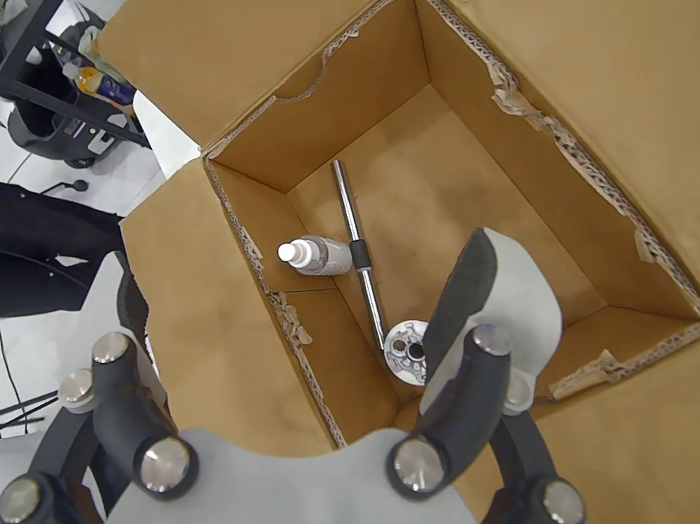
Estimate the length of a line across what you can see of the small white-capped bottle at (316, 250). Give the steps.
True span ≈ 3.9 cm
Endpoints: (316, 236), (316, 276)
Span in the image = 276 − 236 = 40 px
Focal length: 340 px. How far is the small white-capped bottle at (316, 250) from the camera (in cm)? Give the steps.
Distance = focal length × true span ÷ span in the image = 340 × 3.9 ÷ 40 = 33.1 cm
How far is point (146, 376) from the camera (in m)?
0.082
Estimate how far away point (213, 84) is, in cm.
29.5
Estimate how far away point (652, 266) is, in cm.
18.1
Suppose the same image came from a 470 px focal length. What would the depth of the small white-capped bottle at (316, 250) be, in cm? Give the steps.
Distance = focal length × true span ÷ span in the image = 470 × 3.9 ÷ 40 = 45.8 cm
